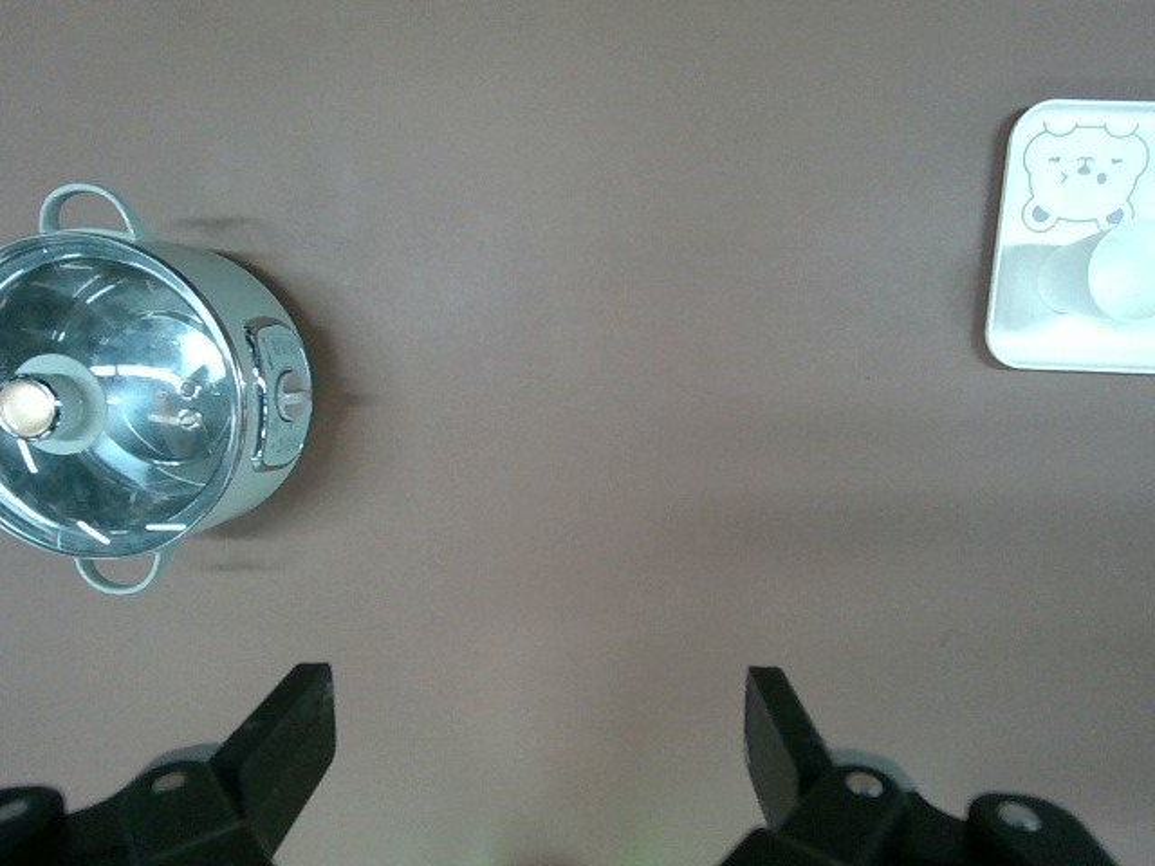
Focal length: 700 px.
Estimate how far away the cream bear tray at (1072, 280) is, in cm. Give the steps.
Actual size ≈ 22.1 cm
Edges: (1071, 101), (1071, 368)
Size in pixels = 368 − 101 = 267 px
Distance from the camera = focal length × actual size ÷ size in pixels = 700 × 22.1 ÷ 267 = 57.9 cm
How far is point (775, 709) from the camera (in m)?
0.130
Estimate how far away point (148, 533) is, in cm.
54.1
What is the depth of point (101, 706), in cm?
69.4
